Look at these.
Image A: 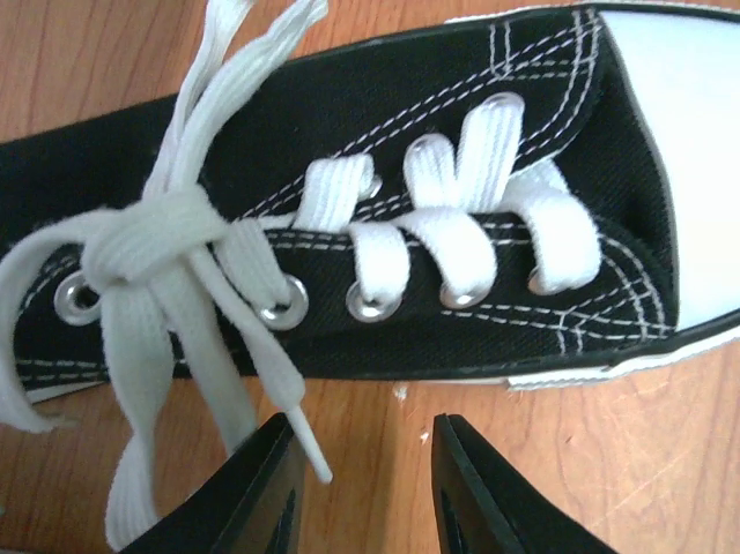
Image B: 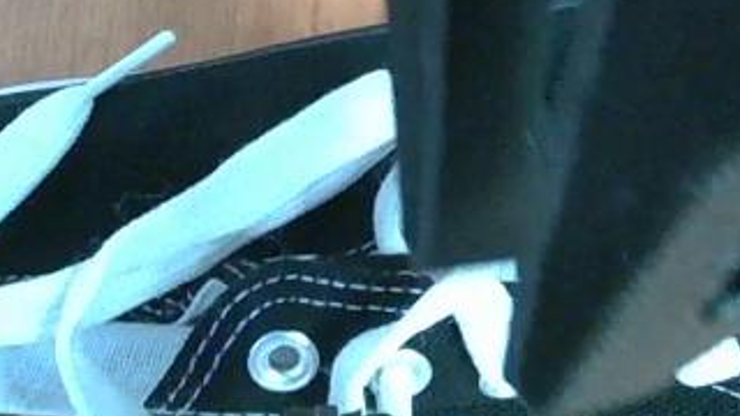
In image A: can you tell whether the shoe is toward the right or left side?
right
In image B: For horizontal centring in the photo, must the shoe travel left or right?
right
